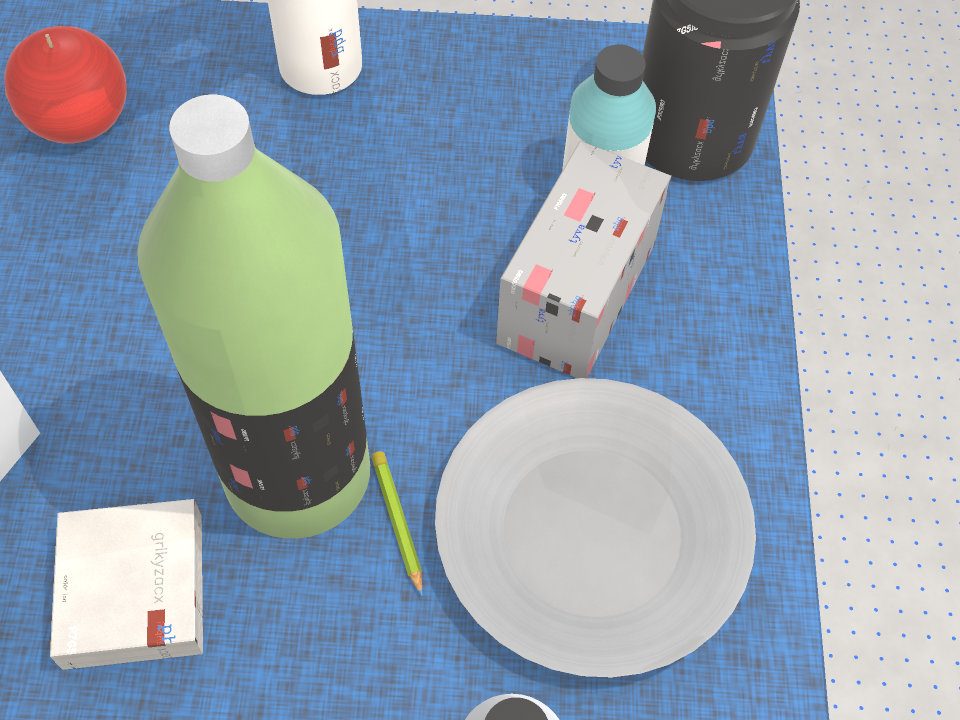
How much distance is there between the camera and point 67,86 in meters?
0.80

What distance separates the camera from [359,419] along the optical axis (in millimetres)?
661

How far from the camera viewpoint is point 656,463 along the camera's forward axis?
2.414ft

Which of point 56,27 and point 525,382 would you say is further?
point 56,27

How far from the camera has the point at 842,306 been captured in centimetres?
169.3

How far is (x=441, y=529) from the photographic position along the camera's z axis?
695 millimetres

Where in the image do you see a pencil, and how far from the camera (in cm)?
[398, 519], 71.3 cm

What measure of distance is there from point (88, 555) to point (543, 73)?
0.47 meters

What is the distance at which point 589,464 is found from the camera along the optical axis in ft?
2.42

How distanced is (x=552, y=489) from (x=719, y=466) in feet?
0.33

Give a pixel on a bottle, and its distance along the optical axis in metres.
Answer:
(258, 324), 0.513 metres

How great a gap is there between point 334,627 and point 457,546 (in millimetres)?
82

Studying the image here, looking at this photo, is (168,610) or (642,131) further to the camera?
(642,131)

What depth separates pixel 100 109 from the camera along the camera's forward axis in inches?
32.23

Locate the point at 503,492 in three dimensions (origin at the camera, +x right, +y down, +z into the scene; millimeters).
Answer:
(14, 78, 725)

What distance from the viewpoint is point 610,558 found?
2.323ft

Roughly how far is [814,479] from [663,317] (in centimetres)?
84.2

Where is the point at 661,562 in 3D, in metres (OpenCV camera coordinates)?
(0.105, 0.117, 0.708)

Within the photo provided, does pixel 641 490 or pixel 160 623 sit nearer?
pixel 160 623
